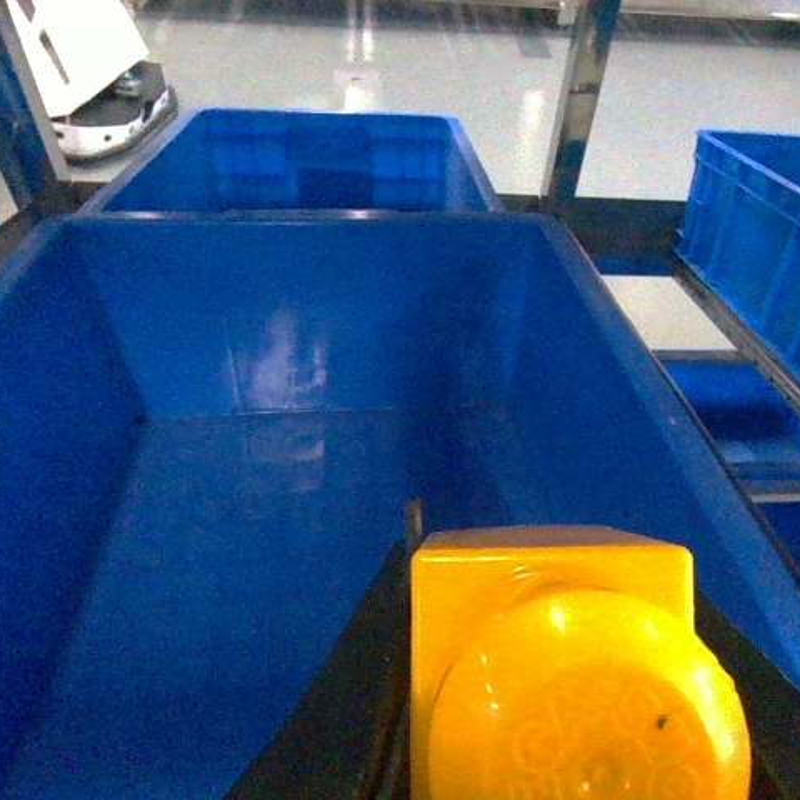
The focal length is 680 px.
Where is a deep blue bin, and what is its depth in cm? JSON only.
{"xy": [224, 159], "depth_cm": 86.4}
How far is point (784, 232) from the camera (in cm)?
71.9
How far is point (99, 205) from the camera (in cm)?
53.9
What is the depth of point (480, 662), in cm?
6.2
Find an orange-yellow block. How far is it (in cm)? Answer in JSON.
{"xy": [565, 679], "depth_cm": 5.9}
